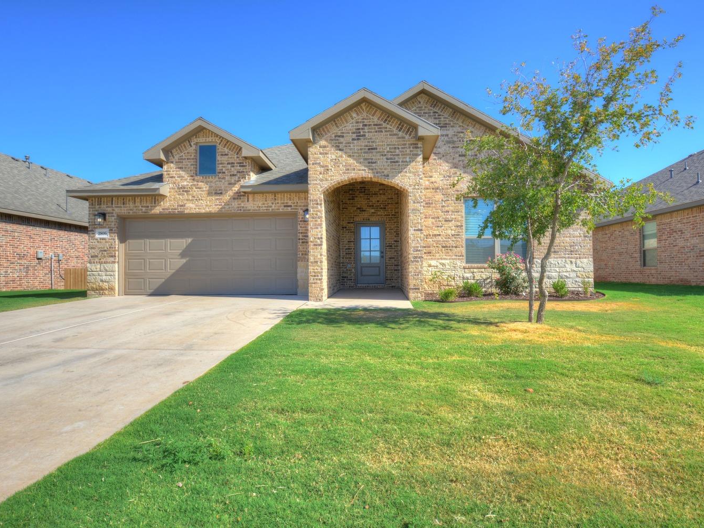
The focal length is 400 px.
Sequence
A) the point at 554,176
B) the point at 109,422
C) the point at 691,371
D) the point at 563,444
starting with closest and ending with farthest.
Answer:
the point at 563,444 < the point at 109,422 < the point at 691,371 < the point at 554,176

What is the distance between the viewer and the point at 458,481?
2.29 metres

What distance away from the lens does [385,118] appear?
10747 mm

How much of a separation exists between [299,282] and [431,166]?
17.9 feet

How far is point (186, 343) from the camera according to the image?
233 inches

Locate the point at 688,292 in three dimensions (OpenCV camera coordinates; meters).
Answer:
(10.61, 0.89, 12.34)

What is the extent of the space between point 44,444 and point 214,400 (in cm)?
117

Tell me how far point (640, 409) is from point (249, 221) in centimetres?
1113

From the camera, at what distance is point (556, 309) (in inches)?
363

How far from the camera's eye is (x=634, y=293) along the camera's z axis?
12.8m

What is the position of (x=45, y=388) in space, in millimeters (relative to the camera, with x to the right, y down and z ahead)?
(-3063, 1244, 4068)

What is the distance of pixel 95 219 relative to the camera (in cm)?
1257

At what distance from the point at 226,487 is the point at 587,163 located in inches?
288

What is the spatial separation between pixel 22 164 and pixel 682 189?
3106 centimetres

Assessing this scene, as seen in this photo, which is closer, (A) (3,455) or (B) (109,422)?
(A) (3,455)

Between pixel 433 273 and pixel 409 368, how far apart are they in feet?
26.6

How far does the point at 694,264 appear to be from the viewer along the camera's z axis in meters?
15.0

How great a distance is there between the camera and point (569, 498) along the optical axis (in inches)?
83.9

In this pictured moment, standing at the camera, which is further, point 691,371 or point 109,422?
point 691,371

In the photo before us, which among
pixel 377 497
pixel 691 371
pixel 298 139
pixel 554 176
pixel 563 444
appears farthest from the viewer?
pixel 298 139

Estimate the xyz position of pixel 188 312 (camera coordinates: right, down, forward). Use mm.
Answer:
(-3570, 1068, 8832)

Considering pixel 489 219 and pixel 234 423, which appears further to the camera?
pixel 489 219

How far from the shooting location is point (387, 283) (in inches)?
582
